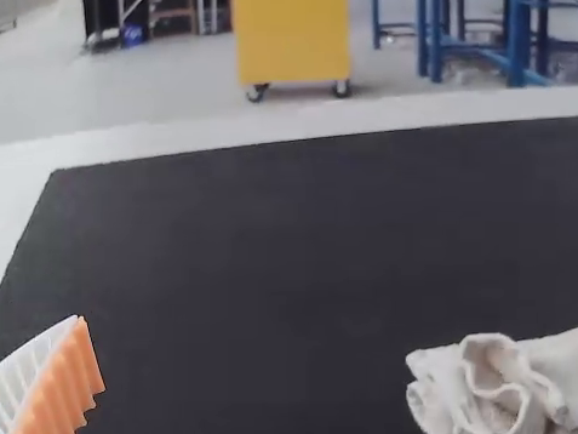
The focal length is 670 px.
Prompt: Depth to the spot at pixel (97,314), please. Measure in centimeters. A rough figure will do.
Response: 51 centimeters.

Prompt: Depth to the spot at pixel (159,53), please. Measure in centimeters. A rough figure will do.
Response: 552 centimeters.

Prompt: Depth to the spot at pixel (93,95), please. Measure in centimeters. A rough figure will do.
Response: 429 centimeters.

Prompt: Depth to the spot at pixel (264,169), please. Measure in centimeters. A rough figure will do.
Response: 79 centimeters.

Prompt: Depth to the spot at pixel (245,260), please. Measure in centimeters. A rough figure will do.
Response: 58 centimeters.

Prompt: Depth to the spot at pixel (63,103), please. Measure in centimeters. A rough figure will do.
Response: 418 centimeters.

